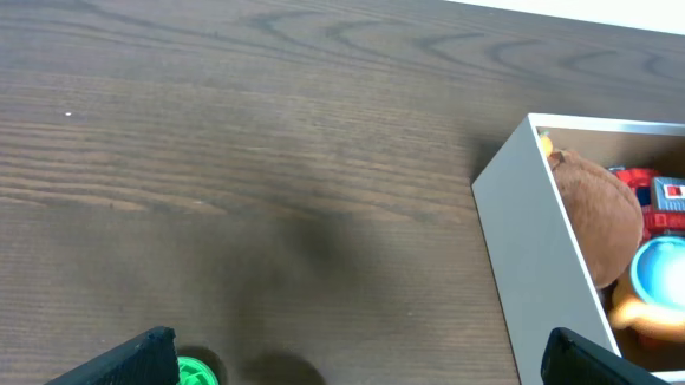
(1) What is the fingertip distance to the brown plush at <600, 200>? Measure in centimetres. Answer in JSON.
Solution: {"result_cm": 25.4}
